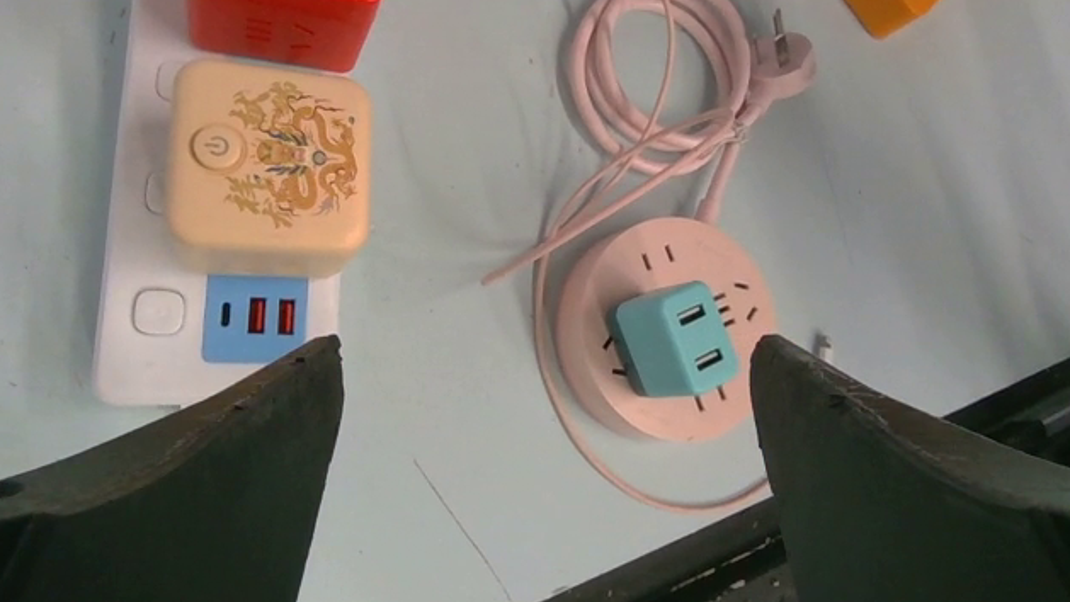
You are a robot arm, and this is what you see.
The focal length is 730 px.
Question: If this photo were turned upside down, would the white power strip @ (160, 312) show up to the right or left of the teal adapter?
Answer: right

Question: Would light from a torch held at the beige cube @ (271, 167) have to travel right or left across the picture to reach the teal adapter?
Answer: right

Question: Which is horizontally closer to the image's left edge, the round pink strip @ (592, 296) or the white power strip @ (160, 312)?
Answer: the white power strip

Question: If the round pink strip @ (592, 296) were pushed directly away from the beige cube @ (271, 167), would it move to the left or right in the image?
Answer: right

